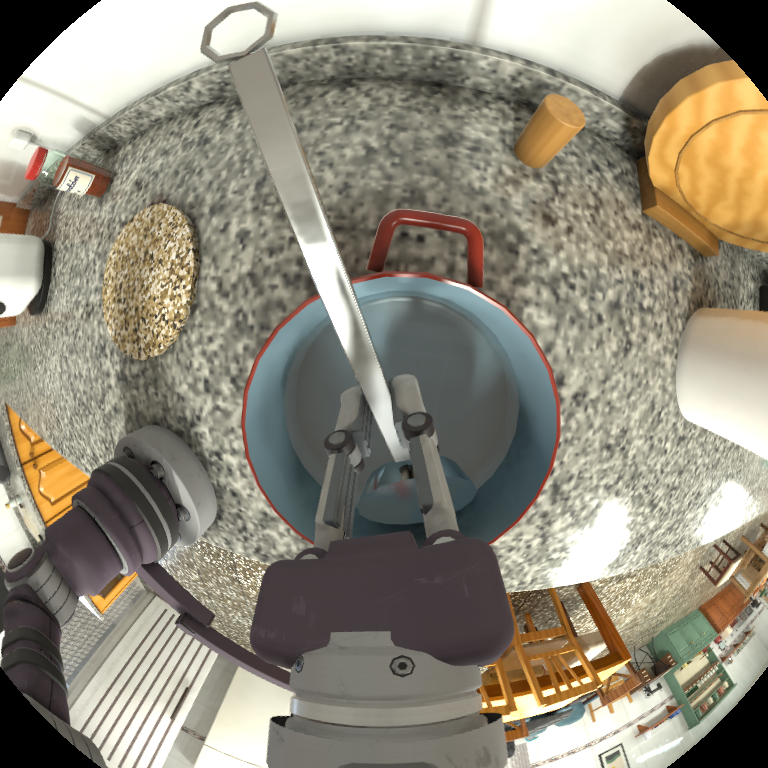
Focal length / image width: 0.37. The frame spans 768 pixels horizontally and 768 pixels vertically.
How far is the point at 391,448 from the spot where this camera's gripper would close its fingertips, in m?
0.038

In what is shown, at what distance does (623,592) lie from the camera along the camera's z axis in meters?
1.417

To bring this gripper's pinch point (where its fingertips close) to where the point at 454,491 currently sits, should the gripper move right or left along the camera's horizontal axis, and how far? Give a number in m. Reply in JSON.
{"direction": "right", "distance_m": 0.047}

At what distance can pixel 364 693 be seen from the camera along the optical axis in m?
0.025

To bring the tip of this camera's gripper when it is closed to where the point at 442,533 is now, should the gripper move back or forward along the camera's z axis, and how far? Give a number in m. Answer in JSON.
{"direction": "back", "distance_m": 0.068}

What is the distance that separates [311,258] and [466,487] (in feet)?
0.526

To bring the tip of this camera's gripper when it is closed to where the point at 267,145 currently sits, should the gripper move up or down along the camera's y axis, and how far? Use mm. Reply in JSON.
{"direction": "up", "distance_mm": 81}

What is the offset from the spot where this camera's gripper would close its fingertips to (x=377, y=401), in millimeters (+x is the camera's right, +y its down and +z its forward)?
(-2, -5, 3)

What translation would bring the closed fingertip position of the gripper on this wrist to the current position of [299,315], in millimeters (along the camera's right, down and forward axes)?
(-46, -51, 24)

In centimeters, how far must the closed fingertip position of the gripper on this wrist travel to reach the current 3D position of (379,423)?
1.5

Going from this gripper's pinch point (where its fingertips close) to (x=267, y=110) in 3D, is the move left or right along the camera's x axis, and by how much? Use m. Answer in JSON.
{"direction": "left", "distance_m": 0.031}

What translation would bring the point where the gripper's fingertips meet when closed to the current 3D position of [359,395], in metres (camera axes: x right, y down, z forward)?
(-0.010, -0.008, 0.003)

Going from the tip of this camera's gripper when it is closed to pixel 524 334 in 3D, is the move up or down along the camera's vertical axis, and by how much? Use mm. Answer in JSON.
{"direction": "up", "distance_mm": 40}

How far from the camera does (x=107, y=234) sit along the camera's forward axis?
0.244 metres

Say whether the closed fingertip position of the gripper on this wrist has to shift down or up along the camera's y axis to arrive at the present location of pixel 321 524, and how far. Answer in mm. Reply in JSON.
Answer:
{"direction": "down", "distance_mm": 28}

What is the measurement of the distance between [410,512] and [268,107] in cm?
23.1

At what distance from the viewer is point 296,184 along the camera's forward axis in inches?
2.63

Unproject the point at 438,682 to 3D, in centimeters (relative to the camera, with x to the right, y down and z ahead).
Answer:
(0.9, 4.8, 2.8)

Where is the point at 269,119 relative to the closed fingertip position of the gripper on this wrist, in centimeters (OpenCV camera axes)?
(-3.1, -8.7, -7.8)
